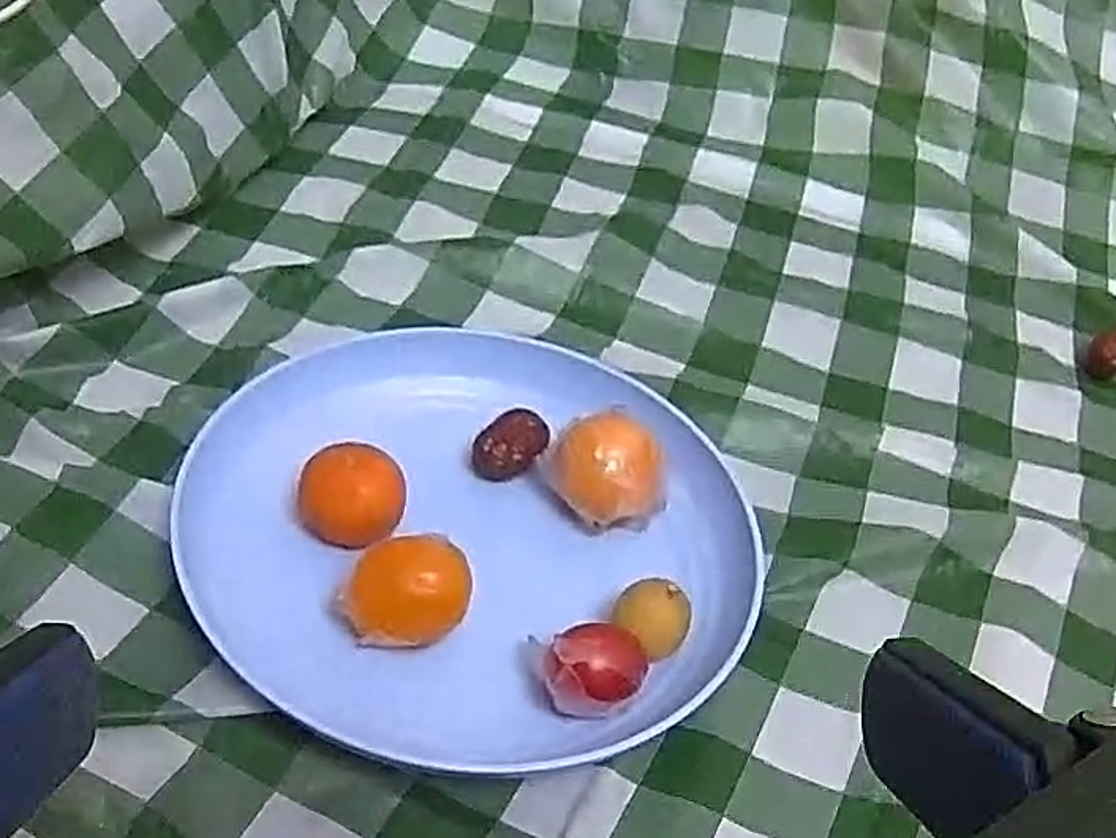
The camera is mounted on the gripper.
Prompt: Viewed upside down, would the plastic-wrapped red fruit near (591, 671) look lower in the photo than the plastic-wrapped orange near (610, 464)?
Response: No

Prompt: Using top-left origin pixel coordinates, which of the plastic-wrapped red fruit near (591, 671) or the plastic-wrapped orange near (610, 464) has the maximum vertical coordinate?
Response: The plastic-wrapped red fruit

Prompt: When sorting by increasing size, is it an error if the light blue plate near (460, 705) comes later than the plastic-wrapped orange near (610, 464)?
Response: No

